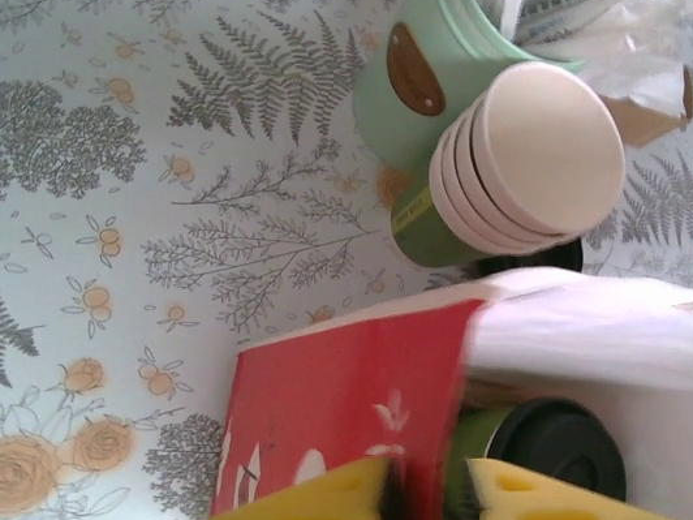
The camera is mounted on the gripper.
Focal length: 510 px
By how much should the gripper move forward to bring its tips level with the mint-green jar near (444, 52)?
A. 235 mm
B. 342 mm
A.
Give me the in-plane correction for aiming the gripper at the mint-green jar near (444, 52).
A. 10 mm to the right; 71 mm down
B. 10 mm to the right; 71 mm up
B.
